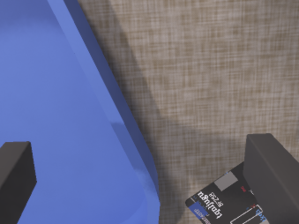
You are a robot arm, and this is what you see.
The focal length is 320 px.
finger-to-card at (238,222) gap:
5 in
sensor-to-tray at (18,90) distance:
7 in
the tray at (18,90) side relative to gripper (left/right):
Left
